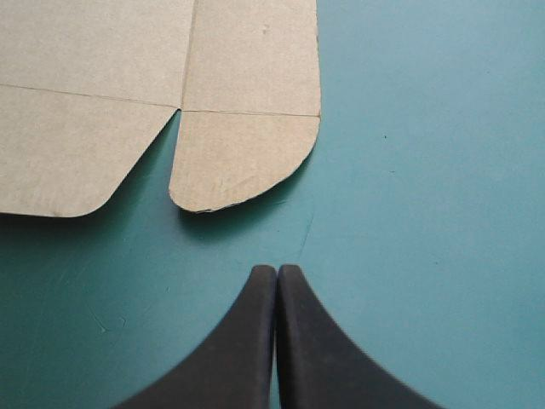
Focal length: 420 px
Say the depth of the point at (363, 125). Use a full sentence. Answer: The distance between the lens and the point at (363, 125) is 12 in.
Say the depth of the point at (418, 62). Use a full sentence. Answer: The distance between the lens and the point at (418, 62) is 13 in.
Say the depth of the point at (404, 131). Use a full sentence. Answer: The distance between the lens and the point at (404, 131) is 11 in.
